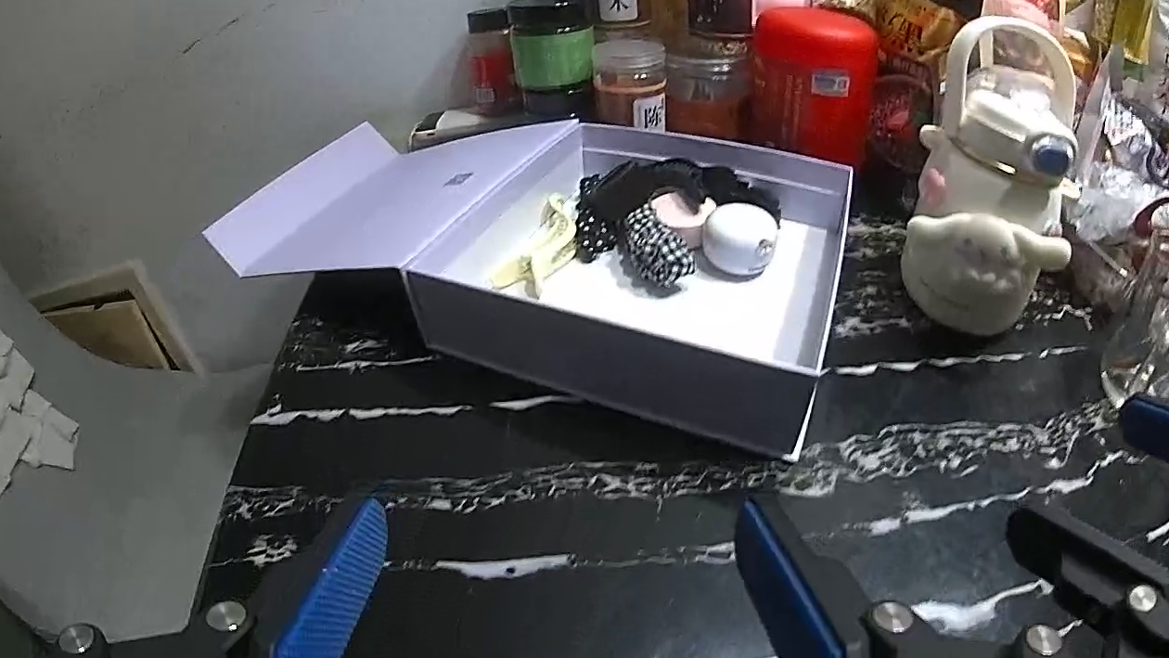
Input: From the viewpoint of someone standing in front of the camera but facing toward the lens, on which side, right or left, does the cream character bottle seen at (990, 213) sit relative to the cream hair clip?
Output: left
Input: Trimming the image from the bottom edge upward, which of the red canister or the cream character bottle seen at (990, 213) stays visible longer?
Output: the red canister
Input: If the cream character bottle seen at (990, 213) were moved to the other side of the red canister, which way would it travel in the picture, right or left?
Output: left
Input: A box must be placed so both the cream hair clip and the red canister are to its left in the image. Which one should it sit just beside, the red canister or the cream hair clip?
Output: the red canister
